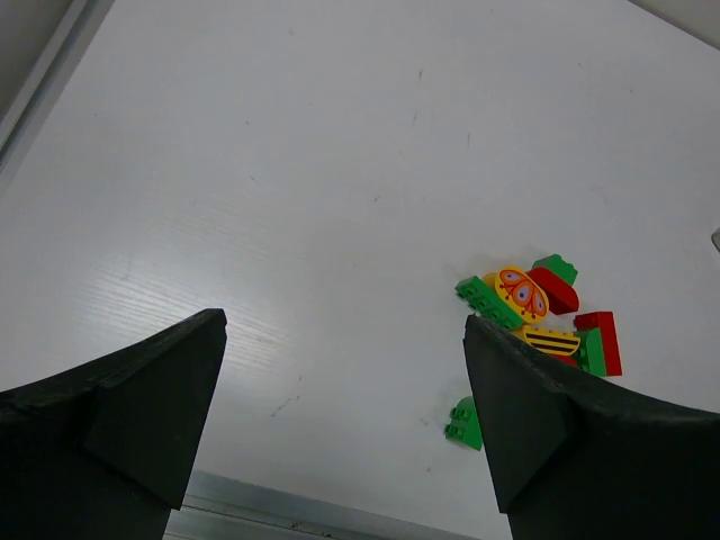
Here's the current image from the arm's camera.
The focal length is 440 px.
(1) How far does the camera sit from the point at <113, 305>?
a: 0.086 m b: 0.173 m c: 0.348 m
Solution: c: 0.348 m
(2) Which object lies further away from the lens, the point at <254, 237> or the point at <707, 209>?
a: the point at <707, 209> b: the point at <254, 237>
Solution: a: the point at <707, 209>
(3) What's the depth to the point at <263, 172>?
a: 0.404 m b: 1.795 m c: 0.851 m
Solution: a: 0.404 m
